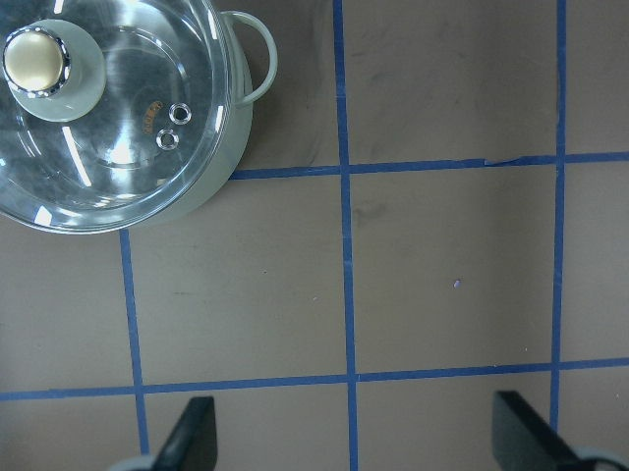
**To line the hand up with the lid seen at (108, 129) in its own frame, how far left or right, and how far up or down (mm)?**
It's 195 mm left and 129 mm up in the gripper's frame.

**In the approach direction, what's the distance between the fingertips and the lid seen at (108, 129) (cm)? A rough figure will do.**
Looks like 25 cm.

